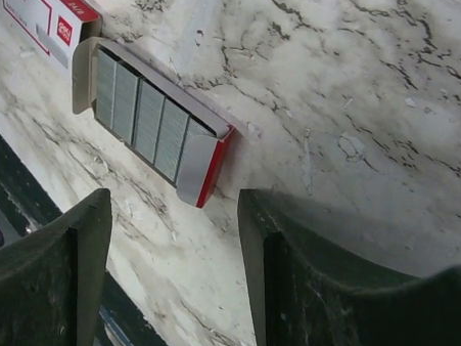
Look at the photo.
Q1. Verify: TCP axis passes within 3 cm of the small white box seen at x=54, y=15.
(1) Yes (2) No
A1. 2

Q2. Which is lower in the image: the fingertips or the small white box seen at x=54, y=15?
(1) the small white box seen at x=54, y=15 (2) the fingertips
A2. 2

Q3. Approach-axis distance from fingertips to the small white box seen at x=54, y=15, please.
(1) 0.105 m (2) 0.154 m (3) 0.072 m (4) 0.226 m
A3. 3

